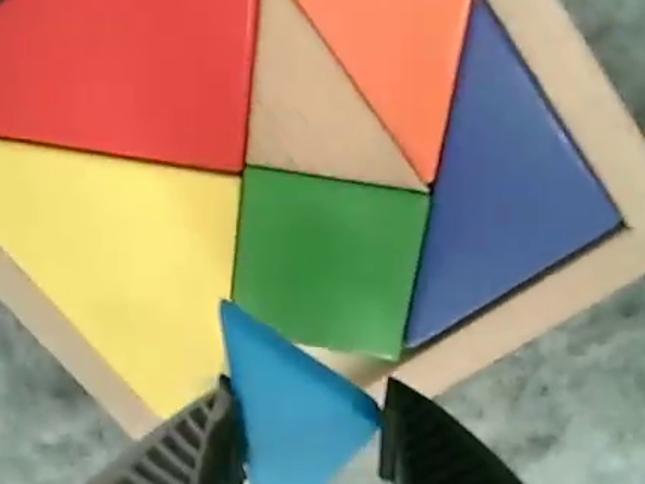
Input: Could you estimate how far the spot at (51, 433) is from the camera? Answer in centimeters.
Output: 16.8 cm or so.
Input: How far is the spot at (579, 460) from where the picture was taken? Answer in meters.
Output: Roughly 0.159 m.
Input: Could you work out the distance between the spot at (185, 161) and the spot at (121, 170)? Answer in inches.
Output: 0.5 in
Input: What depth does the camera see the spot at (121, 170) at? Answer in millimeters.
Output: Looks like 129 mm.
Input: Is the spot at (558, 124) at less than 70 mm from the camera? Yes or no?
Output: No.
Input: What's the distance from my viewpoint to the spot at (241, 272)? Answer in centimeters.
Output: That's 13.6 cm.
